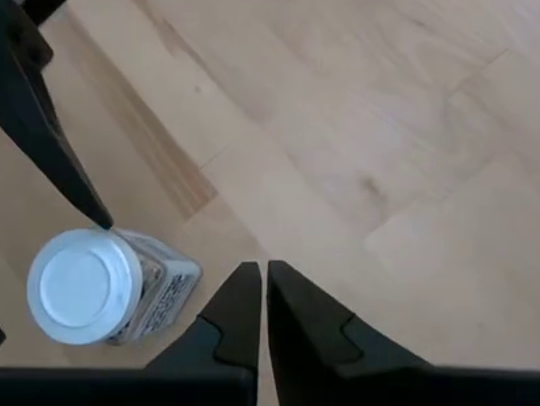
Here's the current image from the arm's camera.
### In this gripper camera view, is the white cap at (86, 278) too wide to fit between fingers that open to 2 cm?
Yes

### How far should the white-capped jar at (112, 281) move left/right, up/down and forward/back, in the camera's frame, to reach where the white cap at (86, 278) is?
1.1 cm left, then 0.1 cm up, then 0.3 cm forward

